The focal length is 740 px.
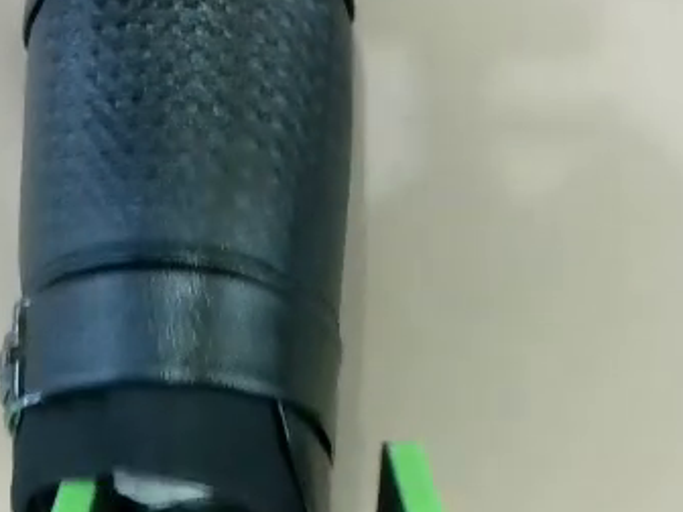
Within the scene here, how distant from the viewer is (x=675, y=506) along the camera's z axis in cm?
22.4

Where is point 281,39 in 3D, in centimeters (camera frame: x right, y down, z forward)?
(-1.2, -4.6, 15.2)

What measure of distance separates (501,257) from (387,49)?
0.214ft

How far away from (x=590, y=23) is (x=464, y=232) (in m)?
0.068

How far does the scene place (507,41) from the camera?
19.1cm

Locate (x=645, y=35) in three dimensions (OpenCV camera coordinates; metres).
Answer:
(0.085, -0.060, 0.187)

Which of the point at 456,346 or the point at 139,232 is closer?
the point at 139,232

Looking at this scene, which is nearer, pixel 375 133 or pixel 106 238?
pixel 106 238

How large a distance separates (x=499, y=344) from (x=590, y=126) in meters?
0.067

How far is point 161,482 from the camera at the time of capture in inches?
4.53

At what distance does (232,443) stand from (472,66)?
121 mm

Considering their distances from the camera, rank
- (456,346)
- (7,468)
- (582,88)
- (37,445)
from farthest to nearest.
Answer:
(7,468)
(456,346)
(582,88)
(37,445)

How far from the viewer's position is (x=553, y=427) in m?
0.219

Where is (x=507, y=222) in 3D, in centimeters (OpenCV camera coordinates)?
(4.6, -0.9, 20.4)

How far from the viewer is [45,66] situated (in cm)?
15.3

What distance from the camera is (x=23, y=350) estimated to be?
0.140 meters

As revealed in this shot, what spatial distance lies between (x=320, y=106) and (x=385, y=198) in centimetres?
5.3

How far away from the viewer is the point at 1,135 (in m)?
0.205

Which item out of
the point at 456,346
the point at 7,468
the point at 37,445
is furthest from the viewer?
the point at 7,468

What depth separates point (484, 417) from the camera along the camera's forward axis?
22.0 cm

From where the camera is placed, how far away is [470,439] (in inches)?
8.73

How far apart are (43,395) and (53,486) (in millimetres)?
19

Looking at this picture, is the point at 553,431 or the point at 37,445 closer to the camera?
the point at 37,445
